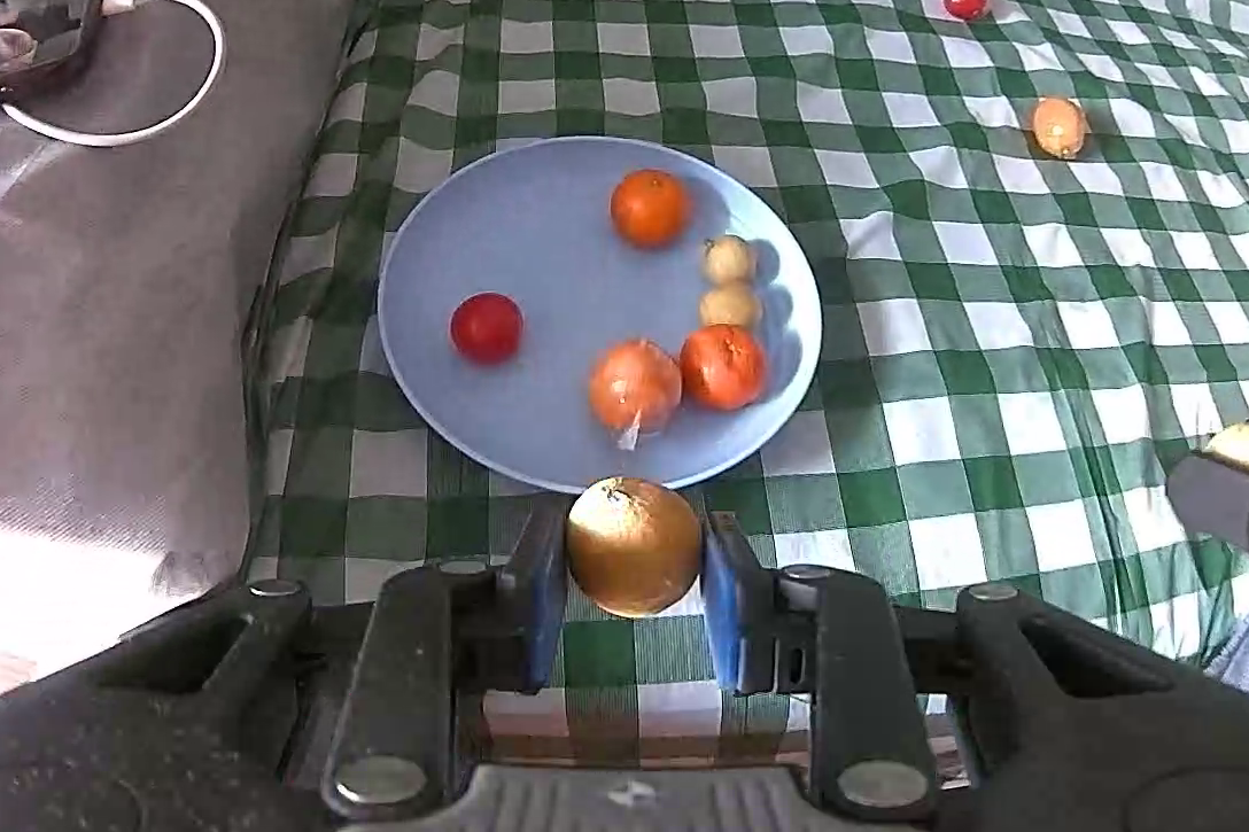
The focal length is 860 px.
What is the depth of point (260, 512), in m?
0.314
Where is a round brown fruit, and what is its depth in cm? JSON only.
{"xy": [633, 535], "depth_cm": 13.4}
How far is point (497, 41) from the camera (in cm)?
50.4
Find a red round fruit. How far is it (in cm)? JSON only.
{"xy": [486, 328], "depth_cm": 35.9}
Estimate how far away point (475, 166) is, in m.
0.409
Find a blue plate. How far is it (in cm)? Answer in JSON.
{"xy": [518, 225], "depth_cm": 41.1}
